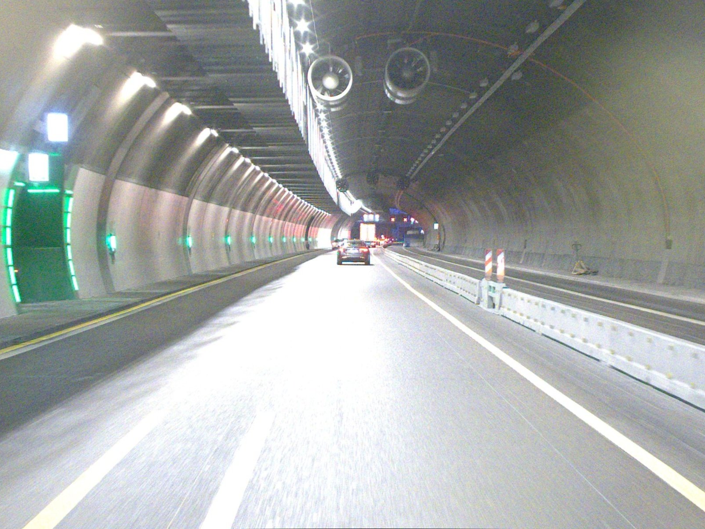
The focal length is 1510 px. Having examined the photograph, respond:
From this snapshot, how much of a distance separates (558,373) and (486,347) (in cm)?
371

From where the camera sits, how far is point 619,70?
44.5 meters

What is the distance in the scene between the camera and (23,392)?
1448cm

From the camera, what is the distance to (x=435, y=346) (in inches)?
806

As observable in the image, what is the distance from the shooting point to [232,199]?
70754 mm

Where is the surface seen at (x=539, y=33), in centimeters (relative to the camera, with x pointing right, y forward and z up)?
(566, 4554, 693)

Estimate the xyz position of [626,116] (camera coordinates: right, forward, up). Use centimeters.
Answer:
(894, 4925, 481)

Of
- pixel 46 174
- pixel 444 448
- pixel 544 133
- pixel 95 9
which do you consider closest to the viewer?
pixel 444 448

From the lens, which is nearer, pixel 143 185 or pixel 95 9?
pixel 95 9

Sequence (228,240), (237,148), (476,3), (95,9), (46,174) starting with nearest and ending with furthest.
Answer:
(95,9) → (46,174) → (476,3) → (237,148) → (228,240)

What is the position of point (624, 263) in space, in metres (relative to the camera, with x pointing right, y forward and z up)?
(10.57, 58.64, 0.04)

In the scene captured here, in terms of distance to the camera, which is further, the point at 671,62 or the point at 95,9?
the point at 671,62

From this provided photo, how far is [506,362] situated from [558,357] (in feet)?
2.97

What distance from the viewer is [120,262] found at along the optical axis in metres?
39.6

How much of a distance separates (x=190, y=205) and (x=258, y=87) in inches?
699

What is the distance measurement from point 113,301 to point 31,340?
10.5 m

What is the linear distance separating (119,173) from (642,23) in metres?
13.6

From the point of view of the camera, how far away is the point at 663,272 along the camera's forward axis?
5102 centimetres

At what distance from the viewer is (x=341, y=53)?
4850 cm

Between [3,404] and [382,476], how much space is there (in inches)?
198

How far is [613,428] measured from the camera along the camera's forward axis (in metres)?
12.0

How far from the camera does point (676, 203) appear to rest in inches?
1945

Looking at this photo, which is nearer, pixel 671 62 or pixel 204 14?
pixel 204 14
